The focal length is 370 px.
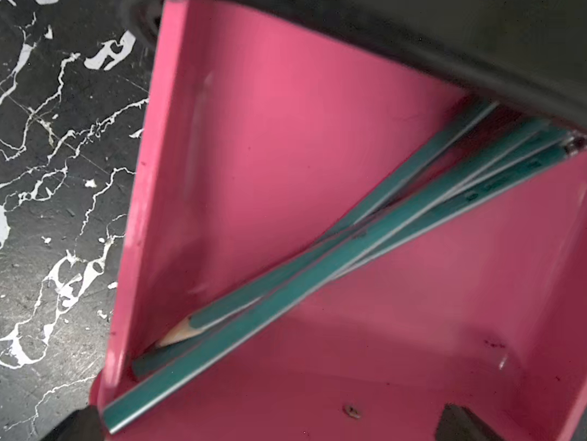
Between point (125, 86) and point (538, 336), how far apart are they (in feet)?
0.822

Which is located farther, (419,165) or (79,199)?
(79,199)

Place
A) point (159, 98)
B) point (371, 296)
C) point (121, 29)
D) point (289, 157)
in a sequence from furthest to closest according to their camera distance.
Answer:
point (121, 29)
point (371, 296)
point (289, 157)
point (159, 98)

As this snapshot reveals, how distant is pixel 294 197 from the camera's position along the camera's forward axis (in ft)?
0.418

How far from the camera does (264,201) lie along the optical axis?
12.5 cm

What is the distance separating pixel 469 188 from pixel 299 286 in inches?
2.79

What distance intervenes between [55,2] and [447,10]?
0.232 meters

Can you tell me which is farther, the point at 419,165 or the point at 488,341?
the point at 488,341

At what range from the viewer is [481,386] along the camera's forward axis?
16.8 centimetres

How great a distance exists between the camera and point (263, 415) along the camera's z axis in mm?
126

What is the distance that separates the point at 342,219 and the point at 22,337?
0.219 m

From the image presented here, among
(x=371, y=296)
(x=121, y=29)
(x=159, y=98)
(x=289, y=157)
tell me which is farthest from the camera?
(x=121, y=29)

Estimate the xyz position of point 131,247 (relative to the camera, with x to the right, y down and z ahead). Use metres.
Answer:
(-0.043, 0.006, 0.093)

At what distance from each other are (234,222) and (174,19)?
0.200 feet

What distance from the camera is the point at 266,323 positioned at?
0.377 ft

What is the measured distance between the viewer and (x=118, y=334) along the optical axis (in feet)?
0.320

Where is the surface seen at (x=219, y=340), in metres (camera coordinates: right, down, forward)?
(-0.023, 0.034, 0.110)

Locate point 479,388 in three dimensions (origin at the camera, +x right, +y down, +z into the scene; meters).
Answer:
(0.082, 0.070, 0.168)

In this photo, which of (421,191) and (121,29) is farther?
(121,29)

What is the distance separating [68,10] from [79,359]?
202 mm

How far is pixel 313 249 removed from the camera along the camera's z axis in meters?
0.129

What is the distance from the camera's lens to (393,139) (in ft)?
0.429

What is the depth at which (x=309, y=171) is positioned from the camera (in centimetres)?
12.6
